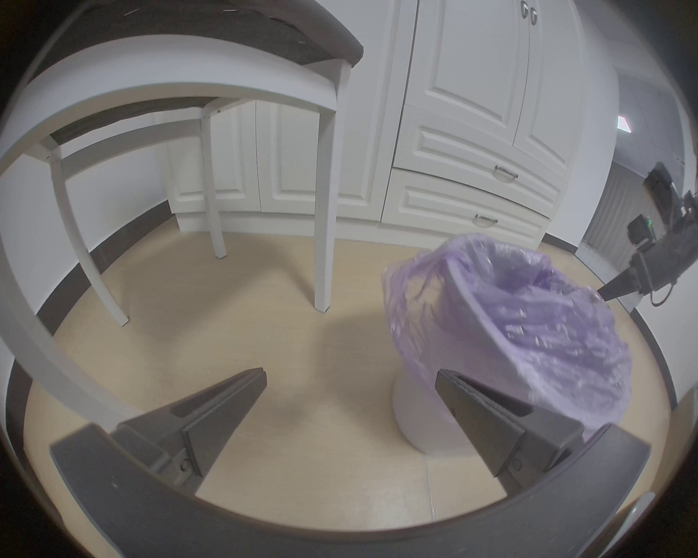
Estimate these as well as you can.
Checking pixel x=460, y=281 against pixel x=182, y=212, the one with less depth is pixel x=460, y=281.
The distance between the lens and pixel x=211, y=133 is 397 mm.
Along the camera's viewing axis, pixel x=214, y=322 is 332 mm out.
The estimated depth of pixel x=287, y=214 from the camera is 595 mm.
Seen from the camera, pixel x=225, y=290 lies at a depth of 404 mm.
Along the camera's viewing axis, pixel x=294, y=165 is 489 mm out.
